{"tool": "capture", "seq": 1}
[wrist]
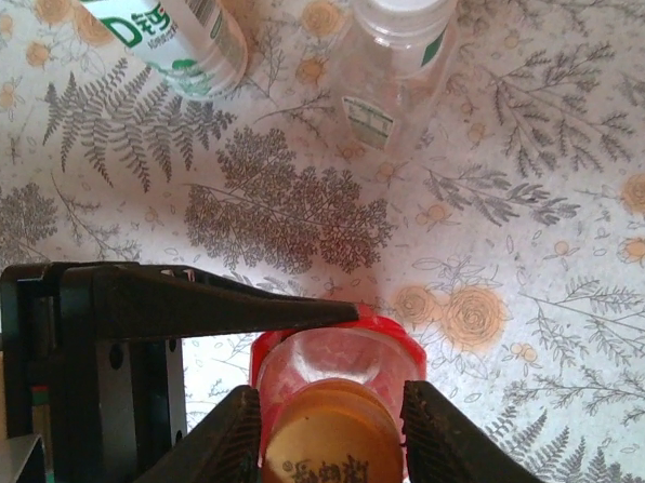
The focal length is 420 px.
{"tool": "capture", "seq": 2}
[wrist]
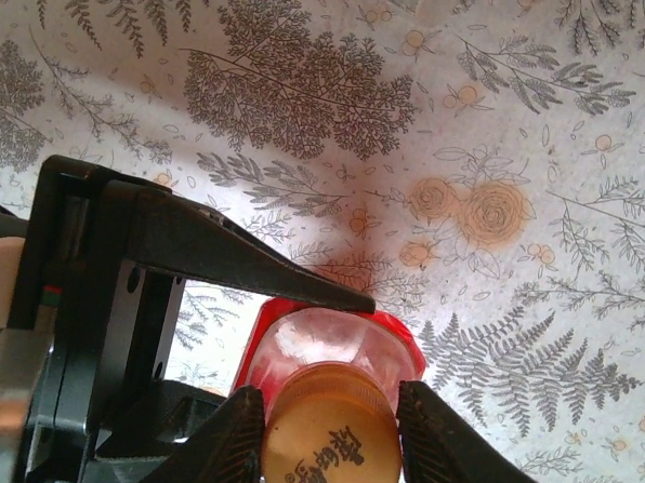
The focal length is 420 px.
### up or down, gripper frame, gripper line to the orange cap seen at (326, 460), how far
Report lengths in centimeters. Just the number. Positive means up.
-0.2

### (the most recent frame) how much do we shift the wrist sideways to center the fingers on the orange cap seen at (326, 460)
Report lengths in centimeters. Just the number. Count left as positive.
0.1

